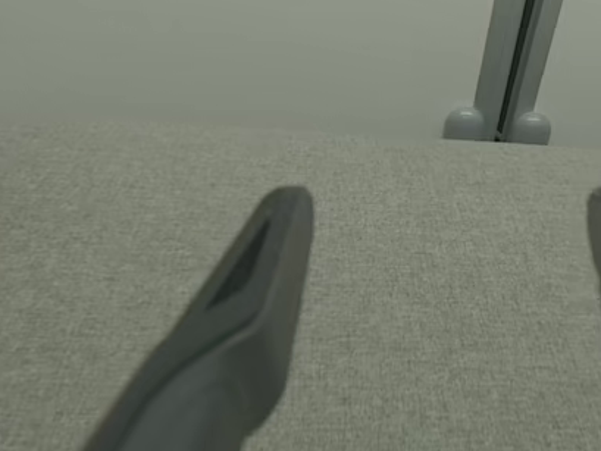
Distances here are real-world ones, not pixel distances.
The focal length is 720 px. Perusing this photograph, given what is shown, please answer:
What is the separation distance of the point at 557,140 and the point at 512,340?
1.625 ft

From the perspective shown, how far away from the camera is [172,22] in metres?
0.665

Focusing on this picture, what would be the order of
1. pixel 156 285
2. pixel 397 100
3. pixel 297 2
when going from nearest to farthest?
pixel 156 285, pixel 297 2, pixel 397 100

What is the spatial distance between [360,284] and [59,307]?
4.40 inches

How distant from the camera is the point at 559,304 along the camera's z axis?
0.290 m

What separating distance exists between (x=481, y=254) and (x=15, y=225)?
20.0cm

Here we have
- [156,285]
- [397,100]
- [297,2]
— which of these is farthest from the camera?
[397,100]

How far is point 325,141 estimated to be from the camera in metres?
0.416

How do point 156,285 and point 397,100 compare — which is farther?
point 397,100

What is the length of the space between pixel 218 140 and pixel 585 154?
0.702 feet

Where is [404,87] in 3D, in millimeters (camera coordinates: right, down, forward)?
(99, -134, 688)

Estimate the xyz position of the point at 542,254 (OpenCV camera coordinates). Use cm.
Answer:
(11.0, 1.5, 31.9)

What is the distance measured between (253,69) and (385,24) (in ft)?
0.430

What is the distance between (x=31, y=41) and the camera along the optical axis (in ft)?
2.259

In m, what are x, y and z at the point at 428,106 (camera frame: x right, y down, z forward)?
(0.124, -0.117, 0.699)

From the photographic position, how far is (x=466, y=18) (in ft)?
2.091

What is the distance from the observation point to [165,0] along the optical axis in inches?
25.72

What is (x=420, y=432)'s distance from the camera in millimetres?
243

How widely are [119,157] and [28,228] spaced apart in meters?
0.069

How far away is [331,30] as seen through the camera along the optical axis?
0.657 metres

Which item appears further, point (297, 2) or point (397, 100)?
point (397, 100)

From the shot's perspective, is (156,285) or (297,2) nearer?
(156,285)

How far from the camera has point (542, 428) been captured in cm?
24.2
